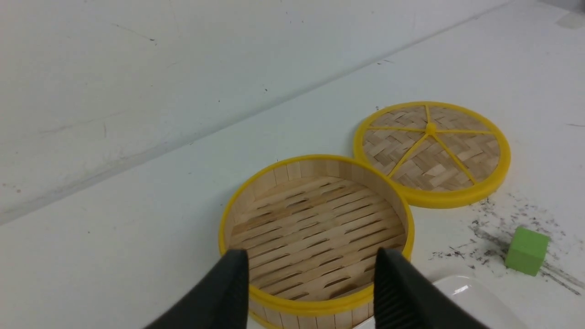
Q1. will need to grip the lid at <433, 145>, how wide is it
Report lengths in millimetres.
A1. I'd estimate 219 millimeters.

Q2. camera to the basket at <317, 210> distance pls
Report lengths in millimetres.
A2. 537 millimeters or so.

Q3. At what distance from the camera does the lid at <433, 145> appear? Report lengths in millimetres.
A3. Its depth is about 591 millimeters.

